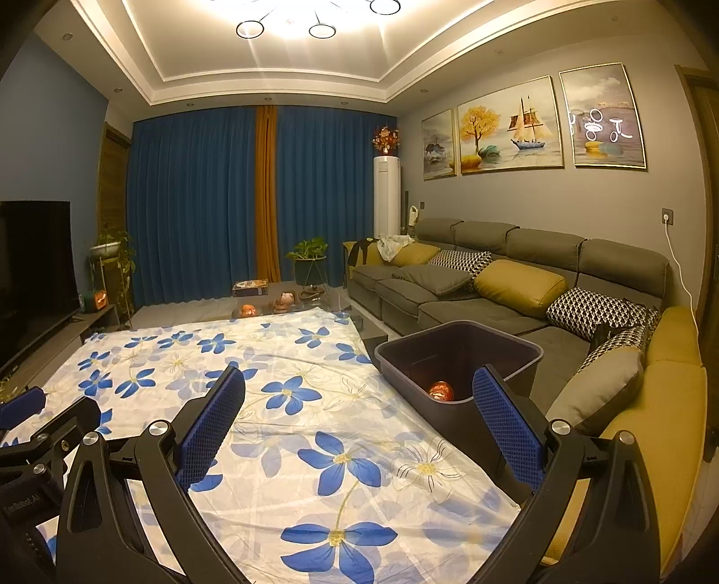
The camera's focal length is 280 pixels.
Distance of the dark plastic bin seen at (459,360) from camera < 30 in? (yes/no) Yes.
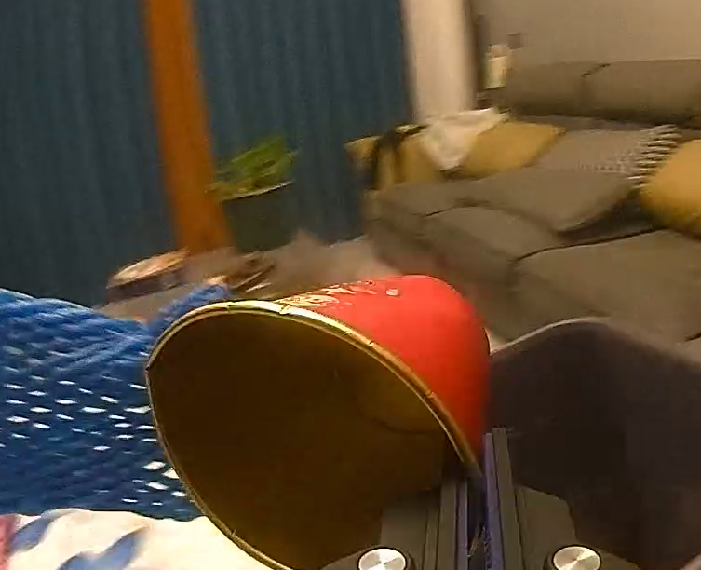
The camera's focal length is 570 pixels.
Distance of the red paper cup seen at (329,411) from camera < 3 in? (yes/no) No.
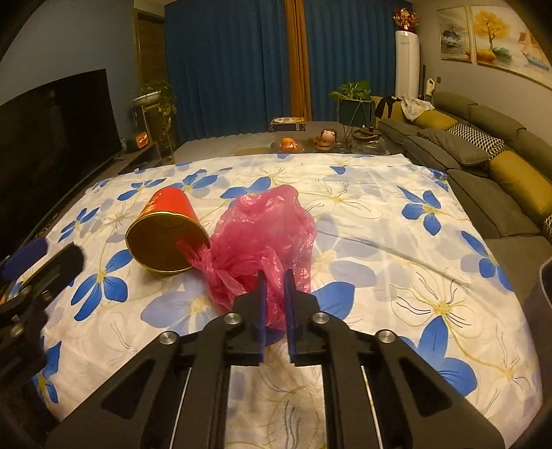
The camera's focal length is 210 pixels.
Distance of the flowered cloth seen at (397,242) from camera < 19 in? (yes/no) Yes.
